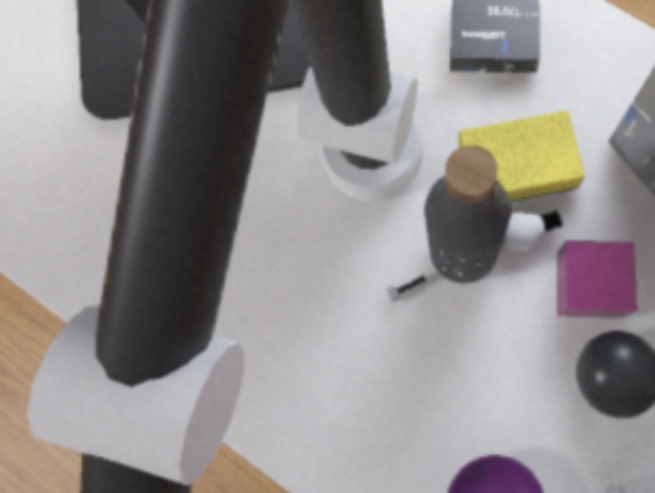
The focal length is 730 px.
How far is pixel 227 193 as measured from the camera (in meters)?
0.318

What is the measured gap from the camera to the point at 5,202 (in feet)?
2.297

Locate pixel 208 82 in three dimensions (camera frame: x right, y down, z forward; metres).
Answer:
(-0.045, -0.063, 0.288)

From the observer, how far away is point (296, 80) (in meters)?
0.670

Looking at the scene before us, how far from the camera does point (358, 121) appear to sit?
20.20 inches

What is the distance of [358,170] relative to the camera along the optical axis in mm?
617

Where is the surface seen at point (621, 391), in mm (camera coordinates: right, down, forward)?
(215, 106, 521)

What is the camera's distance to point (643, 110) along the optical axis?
20.62 inches

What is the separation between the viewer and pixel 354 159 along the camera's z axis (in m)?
0.596

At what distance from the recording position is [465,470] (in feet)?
1.880

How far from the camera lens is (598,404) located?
53.8 centimetres
